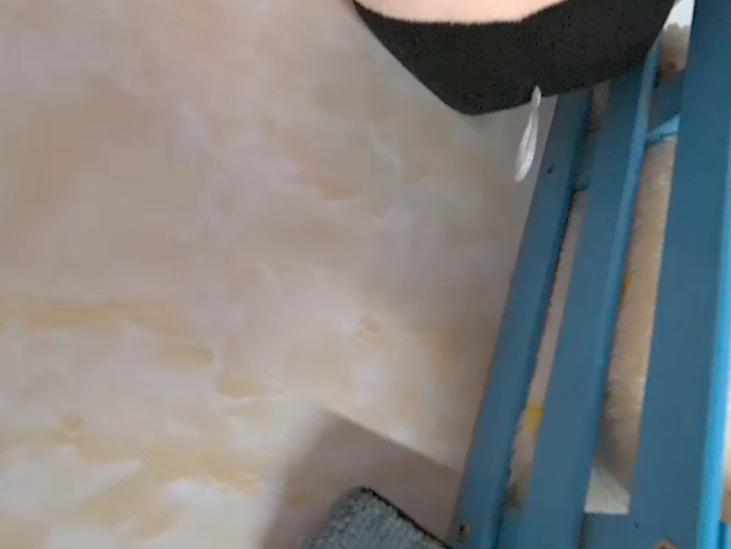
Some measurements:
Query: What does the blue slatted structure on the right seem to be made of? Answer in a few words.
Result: Painted wood
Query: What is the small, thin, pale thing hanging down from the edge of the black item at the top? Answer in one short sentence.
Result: It is a small whitish loop that looks like a cord or tag.
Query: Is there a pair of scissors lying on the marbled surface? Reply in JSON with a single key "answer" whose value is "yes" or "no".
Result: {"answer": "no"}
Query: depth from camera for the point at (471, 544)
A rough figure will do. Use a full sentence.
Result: In this image, the depth of the point at (471, 544) is roughly 18cm.
